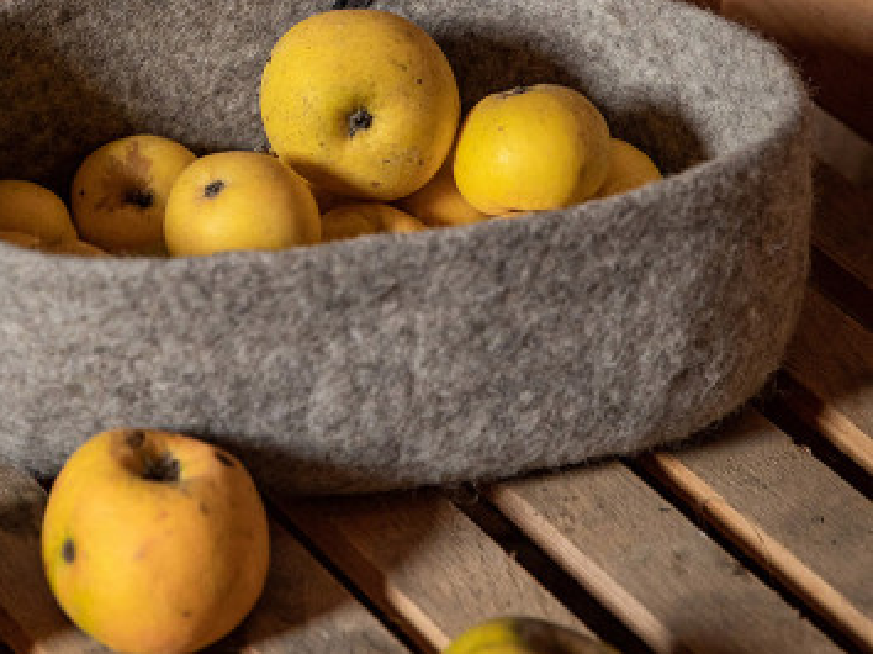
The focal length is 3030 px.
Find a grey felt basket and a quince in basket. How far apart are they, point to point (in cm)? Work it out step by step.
Grey felt basket: at (336, 307), depth ≈ 98.4 cm
Quince in basket: at (361, 102), depth ≈ 107.4 cm
Offset across the image ≈ 6.3 cm
Depth offset = 107.4 − 98.4 = 9.0 cm
Total distance = √(offset across the image² + depth offset²) = √(6.3² + 9.0²) = 11.0 cm
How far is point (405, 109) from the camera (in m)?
1.069
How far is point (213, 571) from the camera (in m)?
0.968
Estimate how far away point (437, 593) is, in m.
1.014
